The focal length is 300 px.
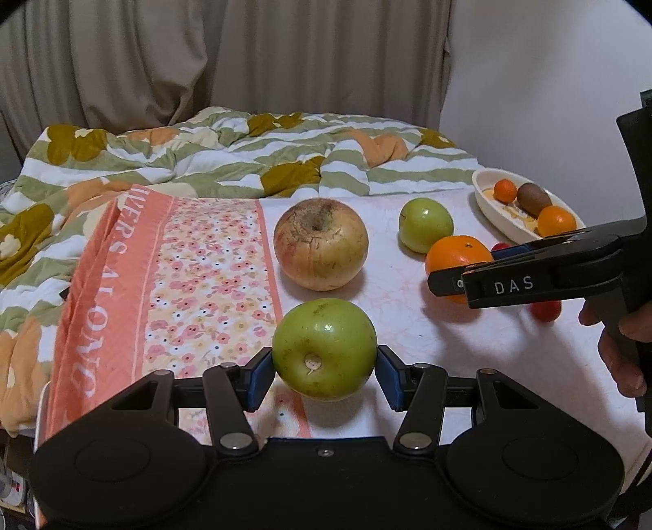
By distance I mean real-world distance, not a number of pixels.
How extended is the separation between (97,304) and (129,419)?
8.11 inches

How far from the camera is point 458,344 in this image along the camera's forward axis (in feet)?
0.718

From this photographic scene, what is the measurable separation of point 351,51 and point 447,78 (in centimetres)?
46.9

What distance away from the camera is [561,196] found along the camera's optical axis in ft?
2.500

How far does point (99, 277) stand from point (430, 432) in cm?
28.6

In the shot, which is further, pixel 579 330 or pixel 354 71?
pixel 354 71

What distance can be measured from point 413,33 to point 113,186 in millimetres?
1394

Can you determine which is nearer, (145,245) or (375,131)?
(145,245)

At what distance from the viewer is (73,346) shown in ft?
0.535

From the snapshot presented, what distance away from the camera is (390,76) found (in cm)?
121.7

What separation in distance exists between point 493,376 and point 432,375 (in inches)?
0.88

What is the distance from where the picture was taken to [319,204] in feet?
0.736

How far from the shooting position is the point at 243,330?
0.700 feet

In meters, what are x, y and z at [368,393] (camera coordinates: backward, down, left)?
(-0.188, 0.070, -0.027)

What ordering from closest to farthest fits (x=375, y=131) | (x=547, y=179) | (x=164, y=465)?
(x=164, y=465) → (x=547, y=179) → (x=375, y=131)

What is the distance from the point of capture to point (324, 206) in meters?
0.222

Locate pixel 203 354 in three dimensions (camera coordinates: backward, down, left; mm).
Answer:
(-197, 48, 85)

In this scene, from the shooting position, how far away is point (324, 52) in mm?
1049

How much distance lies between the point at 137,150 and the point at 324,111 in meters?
0.884

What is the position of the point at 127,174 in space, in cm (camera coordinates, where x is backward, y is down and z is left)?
(-66.3, -30.1, 54.3)

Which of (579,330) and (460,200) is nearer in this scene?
(579,330)

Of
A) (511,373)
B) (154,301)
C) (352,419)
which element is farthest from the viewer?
(154,301)

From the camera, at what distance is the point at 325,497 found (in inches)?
1.81
